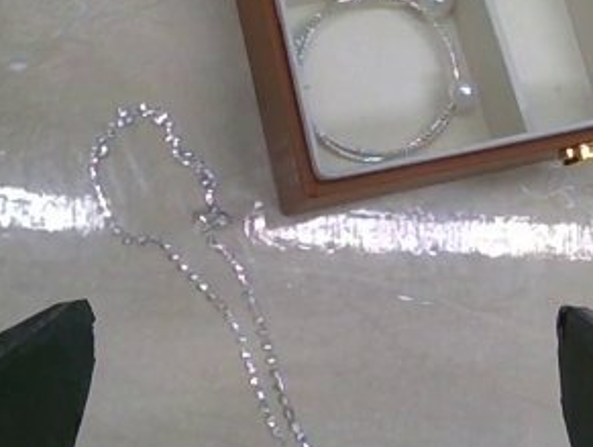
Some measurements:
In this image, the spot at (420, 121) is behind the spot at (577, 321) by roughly 18.8 cm.
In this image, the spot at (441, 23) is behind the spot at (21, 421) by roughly 20.4 cm.
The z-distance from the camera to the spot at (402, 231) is 31.8 cm.
